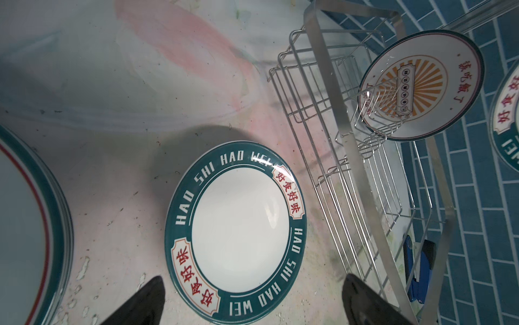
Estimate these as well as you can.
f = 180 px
In image terms, is the plate at column 235, row 239 left of the end effector? Reply YES or NO. -> YES
Would the gripper still be short of the plate at column 235, row 239 after advancing 50 millimeters in the direction it points? Reply YES or NO. -> YES
